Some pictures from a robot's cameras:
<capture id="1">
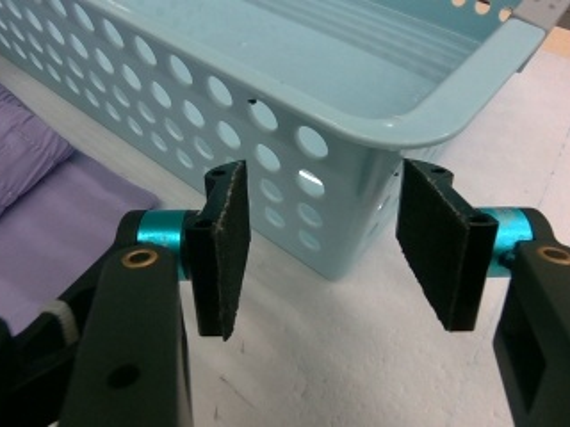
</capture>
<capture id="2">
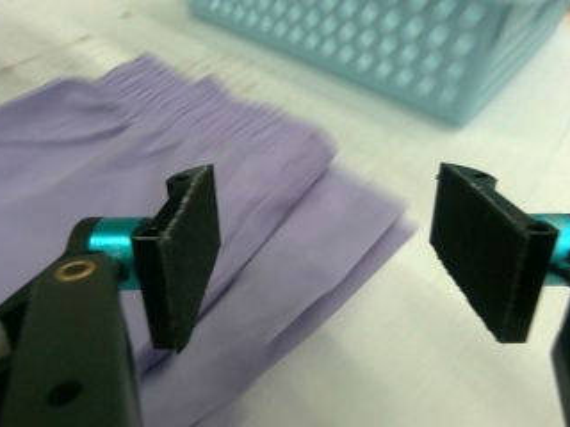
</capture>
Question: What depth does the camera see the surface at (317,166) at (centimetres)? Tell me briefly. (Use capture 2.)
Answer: Close to 19.5 centimetres.

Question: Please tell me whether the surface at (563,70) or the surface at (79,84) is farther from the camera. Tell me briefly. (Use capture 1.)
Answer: The surface at (563,70) sits farther back.

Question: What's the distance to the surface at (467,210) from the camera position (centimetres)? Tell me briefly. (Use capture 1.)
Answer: Maybe 7.7 centimetres.

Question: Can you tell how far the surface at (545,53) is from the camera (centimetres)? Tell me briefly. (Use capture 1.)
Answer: Looks like 24.2 centimetres.

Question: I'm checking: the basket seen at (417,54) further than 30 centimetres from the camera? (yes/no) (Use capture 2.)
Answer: no

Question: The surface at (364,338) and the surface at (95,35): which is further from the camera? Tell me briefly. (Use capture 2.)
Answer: It would be the surface at (95,35).

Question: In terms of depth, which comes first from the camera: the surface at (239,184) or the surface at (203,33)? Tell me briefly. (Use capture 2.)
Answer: The surface at (239,184) is in front.

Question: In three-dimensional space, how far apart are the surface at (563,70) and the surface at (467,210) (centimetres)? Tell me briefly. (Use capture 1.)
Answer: They're about 22.2 centimetres apart.

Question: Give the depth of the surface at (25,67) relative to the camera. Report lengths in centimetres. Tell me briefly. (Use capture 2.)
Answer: That's 30.2 centimetres.

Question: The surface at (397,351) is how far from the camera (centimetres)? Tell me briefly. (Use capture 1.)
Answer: Roughly 13.0 centimetres from the viewpoint.

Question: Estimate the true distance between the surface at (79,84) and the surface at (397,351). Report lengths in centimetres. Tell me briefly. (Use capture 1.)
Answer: Straight line: 17.3 centimetres.

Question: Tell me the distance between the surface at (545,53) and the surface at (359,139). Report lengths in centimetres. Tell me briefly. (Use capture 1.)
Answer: I get 24.1 centimetres.

